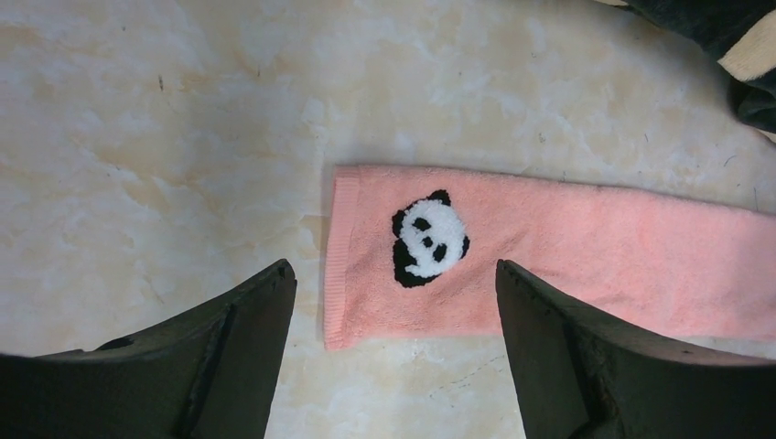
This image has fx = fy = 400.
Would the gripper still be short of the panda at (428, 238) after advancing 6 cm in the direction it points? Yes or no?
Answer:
yes
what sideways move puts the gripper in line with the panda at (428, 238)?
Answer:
24 mm right
